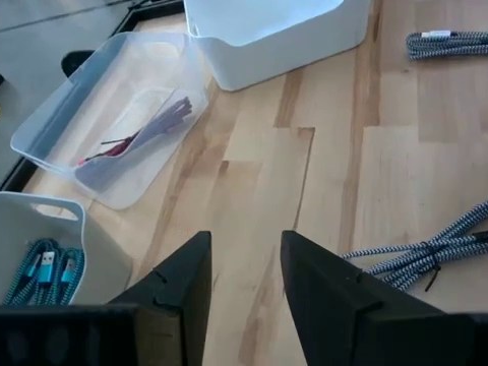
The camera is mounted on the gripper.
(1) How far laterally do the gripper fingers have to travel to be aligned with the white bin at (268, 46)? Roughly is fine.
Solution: 0.04 metres right
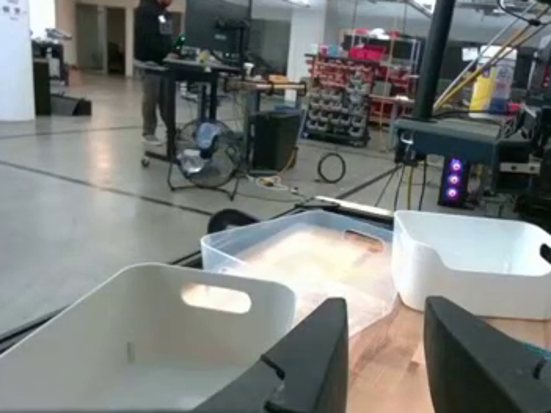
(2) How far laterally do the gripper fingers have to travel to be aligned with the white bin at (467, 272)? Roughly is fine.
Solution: 0.10 metres right
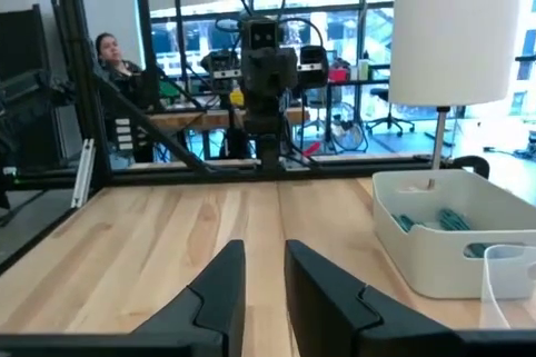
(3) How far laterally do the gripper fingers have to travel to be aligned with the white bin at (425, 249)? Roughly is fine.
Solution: 0.18 metres right
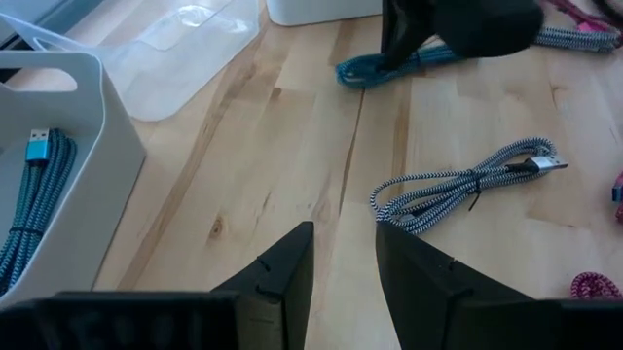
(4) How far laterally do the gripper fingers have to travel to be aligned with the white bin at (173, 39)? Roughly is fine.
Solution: 0.17 metres left
